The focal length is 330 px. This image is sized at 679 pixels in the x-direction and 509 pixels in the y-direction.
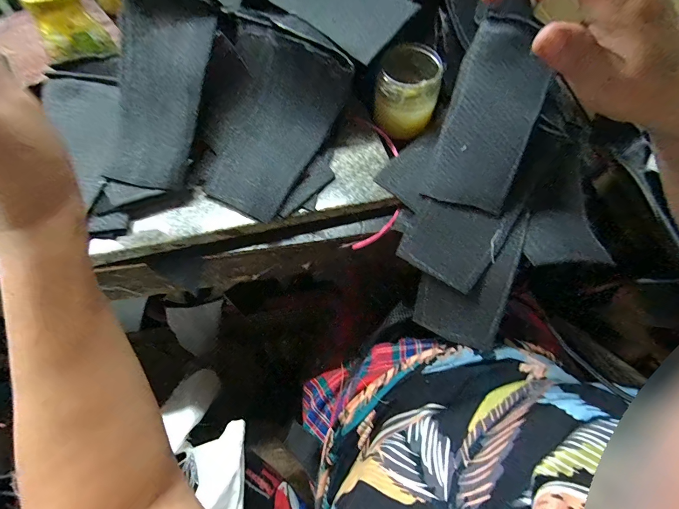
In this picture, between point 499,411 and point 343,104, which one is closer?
point 499,411

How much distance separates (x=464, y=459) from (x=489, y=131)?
302 millimetres

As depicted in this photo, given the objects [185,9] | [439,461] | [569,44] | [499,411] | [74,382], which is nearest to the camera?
[569,44]

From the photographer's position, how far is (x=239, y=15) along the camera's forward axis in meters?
0.378

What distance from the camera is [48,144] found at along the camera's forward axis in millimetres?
200

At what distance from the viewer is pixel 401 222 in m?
0.368

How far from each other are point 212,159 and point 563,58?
31.8cm

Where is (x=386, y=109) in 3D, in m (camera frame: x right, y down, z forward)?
(0.056, -0.173, 0.391)

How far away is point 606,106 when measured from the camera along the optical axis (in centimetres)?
20.2

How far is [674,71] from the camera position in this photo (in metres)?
0.187

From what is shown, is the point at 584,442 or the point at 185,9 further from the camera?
the point at 185,9

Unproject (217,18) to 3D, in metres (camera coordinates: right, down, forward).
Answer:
(-0.125, -0.243, 0.339)

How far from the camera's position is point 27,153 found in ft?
0.622

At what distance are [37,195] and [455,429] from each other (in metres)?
0.327

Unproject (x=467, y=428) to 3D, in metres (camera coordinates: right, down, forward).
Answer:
(0.099, 0.134, 0.254)

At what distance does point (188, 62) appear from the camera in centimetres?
34.0

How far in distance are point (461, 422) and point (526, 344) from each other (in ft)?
0.565

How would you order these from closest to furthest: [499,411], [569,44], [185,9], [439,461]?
[569,44] → [439,461] → [499,411] → [185,9]

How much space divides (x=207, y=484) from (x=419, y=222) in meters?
0.377

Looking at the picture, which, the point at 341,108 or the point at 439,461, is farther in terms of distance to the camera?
the point at 341,108

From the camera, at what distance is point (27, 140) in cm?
18.9

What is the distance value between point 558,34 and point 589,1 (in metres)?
0.031

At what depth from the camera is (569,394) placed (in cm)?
24.4
